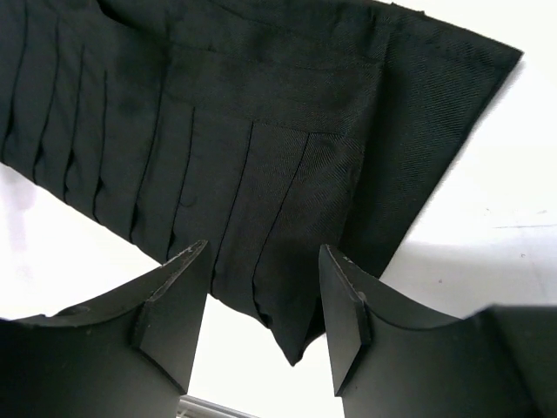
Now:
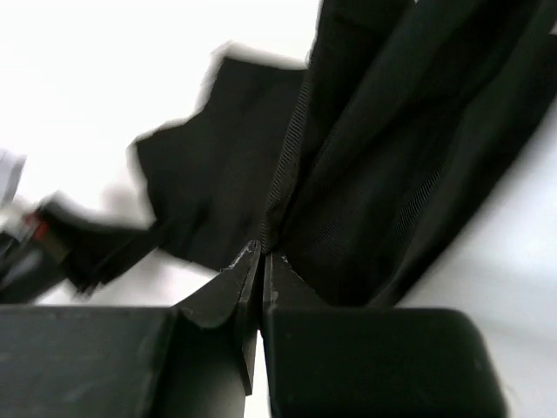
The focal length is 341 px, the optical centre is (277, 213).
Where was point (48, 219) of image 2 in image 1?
out of view
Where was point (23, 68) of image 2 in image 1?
out of view
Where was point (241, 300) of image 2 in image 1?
on the gripper
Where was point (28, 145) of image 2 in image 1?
out of view
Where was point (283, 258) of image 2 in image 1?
on the gripper
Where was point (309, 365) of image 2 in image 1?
on the gripper
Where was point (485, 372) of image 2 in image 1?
on the gripper
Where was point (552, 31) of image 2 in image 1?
out of view
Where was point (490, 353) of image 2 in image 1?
on the gripper
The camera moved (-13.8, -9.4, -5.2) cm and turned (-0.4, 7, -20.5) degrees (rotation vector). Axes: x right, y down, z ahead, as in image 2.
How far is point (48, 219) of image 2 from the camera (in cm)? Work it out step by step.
In image 1: out of view, so can't triangulate
Estimated depth ≈ 32.5 cm
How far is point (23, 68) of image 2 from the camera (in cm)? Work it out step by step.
In image 1: out of view, so can't triangulate
Estimated depth ≈ 51.6 cm
